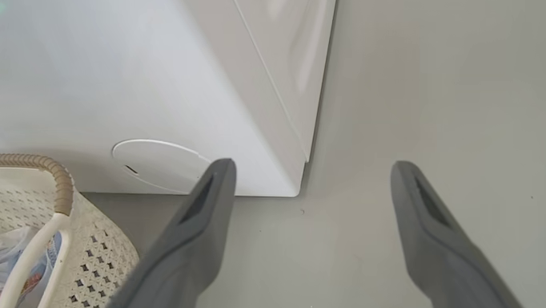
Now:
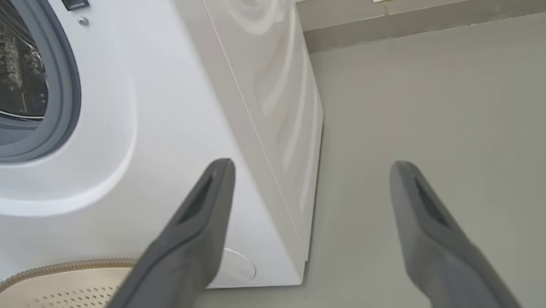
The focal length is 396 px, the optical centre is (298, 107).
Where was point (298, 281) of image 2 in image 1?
[293, 192]
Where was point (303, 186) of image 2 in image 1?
[305, 53]
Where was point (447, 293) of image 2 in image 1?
on the gripper
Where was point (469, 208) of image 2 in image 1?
out of view
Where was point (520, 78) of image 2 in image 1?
out of view
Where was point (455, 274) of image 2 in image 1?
on the gripper
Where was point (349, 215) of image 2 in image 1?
[373, 98]
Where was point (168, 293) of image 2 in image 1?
on the gripper
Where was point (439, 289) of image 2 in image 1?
on the gripper
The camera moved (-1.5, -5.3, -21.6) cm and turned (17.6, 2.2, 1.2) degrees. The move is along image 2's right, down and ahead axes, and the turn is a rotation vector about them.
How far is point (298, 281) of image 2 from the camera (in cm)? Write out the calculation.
Match in image 1: (293, 192)
Lens distortion: small
With the camera's turn undone = (293, 192) rotated by (-17.6, -2.2, -1.2) degrees = (279, 333)
Shift in y = 333 - 281 = 52 px
Pixels from centre = 333 - 107 = 226 px
Depth = (focal length · move down - pixels from centre · move ahead) / shift = (396 · (-5.3) - 226 · (-21.6)) / 52 = (-2098.8 - (-4881.6)) / 52 = 2782.8 / 52 = 53.5 cm
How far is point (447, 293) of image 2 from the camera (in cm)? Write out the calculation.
Match in image 1: it moves with the camera, so can't triangulate
Depth by eye ≈ 7.1 cm
